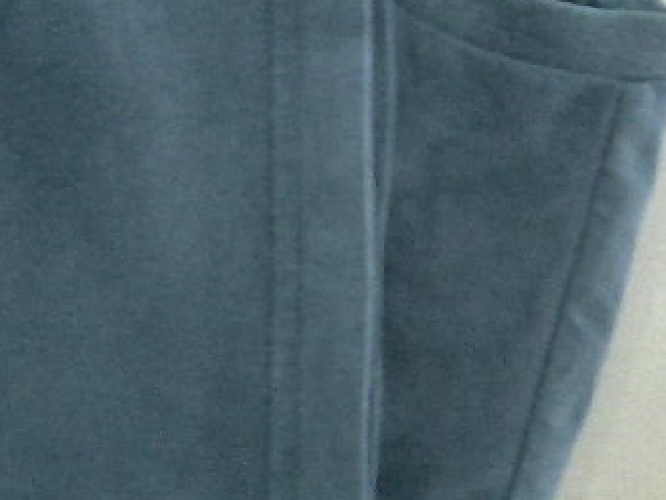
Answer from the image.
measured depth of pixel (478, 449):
0.193m
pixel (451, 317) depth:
0.200m
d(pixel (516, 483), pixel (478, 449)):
0.011m
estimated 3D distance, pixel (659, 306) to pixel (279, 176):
0.097m
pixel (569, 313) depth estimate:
0.204m
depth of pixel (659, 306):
0.215m
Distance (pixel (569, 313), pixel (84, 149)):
0.114m
